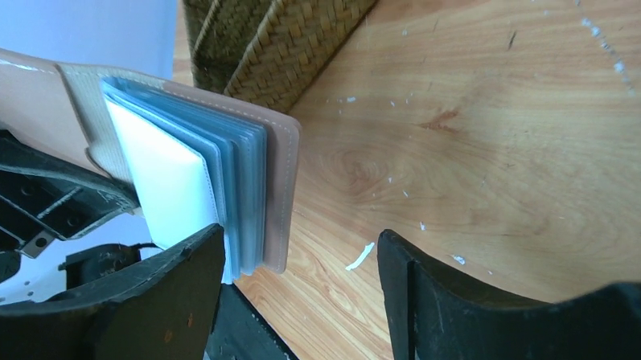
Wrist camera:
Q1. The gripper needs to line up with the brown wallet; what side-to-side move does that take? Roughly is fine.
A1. 113 millimeters left

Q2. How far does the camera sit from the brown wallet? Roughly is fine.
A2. approx. 149 millimeters

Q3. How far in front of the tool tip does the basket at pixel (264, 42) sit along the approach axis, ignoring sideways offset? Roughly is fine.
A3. approx. 130 millimeters

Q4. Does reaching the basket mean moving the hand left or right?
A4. left

